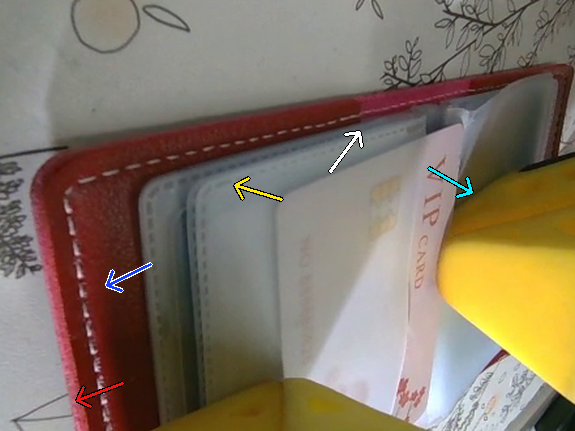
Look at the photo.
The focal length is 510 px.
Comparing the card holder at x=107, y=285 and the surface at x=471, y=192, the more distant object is the surface at x=471, y=192.
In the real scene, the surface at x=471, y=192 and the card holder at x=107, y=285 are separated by 10.0 centimetres, point to point.
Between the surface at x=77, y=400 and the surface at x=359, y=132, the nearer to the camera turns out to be the surface at x=77, y=400.
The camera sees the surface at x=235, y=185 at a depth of 7.3 centimetres.
